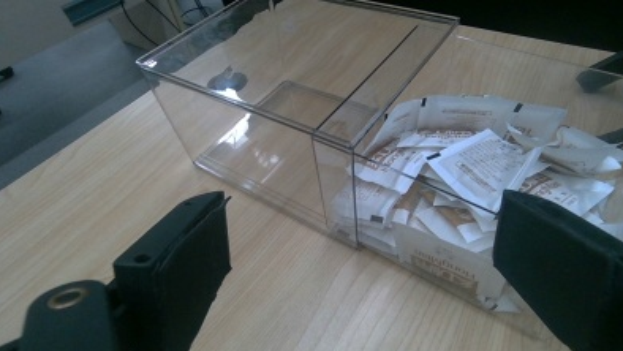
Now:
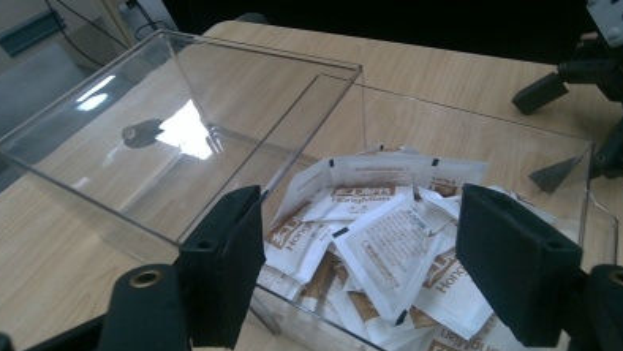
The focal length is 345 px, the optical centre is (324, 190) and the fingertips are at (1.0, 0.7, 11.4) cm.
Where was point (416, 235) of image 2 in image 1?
[507, 156]
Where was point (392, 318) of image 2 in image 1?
[489, 216]
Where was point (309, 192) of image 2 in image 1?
[397, 129]
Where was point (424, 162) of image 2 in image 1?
[507, 107]
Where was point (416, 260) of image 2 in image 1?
[511, 172]
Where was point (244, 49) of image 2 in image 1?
[340, 3]
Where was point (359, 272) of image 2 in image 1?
[454, 184]
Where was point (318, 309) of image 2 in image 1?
[408, 221]
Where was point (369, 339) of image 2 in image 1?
[461, 240]
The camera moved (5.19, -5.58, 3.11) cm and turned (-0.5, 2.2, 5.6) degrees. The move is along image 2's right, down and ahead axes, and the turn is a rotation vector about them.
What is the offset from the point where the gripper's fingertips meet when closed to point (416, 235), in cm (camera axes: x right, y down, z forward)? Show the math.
Same point in image 1: (507, 156)
Lens distortion: small
Corrected for the turn = (507, 156) rotated by (0.5, -2.2, -5.6) degrees = (486, 137)
Parallax in y = 137 - 235 = -98 px
Pixels from centre = 137 - 190 = -53 px
Depth = (focal length * move down - pixels from centre * move ahead) / parallax = (345 * (-5.58) - (-53) * 3.11) / (-98) = (-1925.1 - (-164.83)) / (-98) = -1760.27 / (-98) = 18.0 cm
Right of the camera = (x - centre x) * depth / focal length = (416 - 324) * 18.0 / 345 = 4.8 cm
Down from the camera = (y - centre y) * depth / focal length = (235 - 190) * 18.0 / 345 = 2.3 cm
From the fingertips = (right, down, depth) - fingertips = (4.8, 2.3, 18.0) - (1.0, 0.7, 11.4) = (3.8, 1.6, 6.6) cm
Between the fingers? no
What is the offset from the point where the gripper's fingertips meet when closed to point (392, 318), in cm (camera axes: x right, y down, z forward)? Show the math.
Same point in image 1: (489, 216)
Lens distortion: small
Corrected for the turn = (489, 216) rotated by (0.5, -2.2, -5.6) degrees = (475, 197)
Parallax in y = 197 - 318 = -121 px
Pixels from centre = 197 - 190 = 7 px
Depth = (focal length * move down - pixels from centre * move ahead) / parallax = (345 * (-5.58) - 7 * 3.11) / (-121) = (-1925.1 - 21.77) / (-121) = -1946.87 / (-121) = 16.1 cm
Right of the camera = (x - centre x) * depth / focal length = (392 - 324) * 16.1 / 345 = 3.2 cm
Down from the camera = (y - centre y) * depth / focal length = (318 - 190) * 16.1 / 345 = 6.0 cm
From the fingertips = (right, down, depth) - fingertips = (3.2, 6.0, 16.1) - (1.0, 0.7, 11.4) = (2.2, 5.3, 4.7) cm
Between the fingers? no
